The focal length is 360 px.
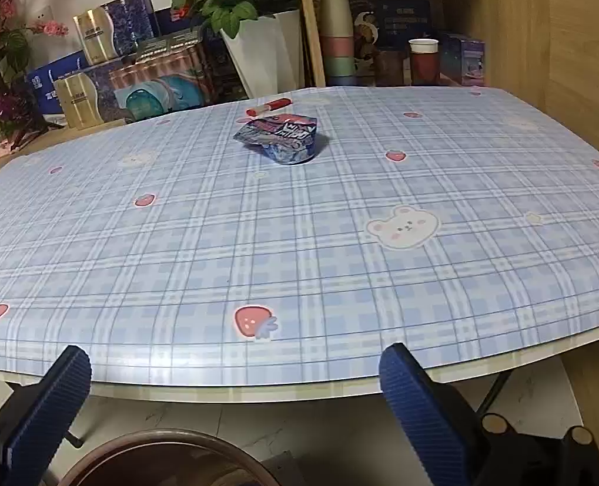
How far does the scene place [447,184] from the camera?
356 mm

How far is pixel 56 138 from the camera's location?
86.1 centimetres

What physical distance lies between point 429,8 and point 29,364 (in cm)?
110.4

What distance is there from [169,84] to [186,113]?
0.268ft

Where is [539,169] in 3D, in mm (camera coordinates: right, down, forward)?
(302, -89, 371)

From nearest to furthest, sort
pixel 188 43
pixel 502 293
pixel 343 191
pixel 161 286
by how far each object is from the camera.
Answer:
pixel 502 293 < pixel 161 286 < pixel 343 191 < pixel 188 43

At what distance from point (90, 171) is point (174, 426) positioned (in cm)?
53.4

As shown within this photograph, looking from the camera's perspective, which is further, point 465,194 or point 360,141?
point 360,141

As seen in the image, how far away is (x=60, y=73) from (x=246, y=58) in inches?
26.09

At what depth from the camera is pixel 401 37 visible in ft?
2.750

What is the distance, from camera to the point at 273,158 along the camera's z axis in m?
0.424

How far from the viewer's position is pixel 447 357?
21.3 cm

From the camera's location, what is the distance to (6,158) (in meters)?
0.850

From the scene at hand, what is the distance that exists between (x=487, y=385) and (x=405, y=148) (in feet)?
1.761

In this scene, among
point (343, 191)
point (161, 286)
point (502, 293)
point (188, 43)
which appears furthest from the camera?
point (188, 43)

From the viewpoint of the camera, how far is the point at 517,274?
0.806ft

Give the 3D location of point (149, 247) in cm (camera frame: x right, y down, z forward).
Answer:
(-13.9, 0.4, 31.7)

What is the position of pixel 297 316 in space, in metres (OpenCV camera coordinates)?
(-0.001, 0.048, 0.239)

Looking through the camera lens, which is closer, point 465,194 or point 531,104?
point 465,194

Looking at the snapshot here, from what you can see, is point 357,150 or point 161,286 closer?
point 161,286

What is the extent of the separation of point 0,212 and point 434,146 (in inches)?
25.99

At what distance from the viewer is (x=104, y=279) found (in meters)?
0.286

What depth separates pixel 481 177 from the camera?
0.362 m
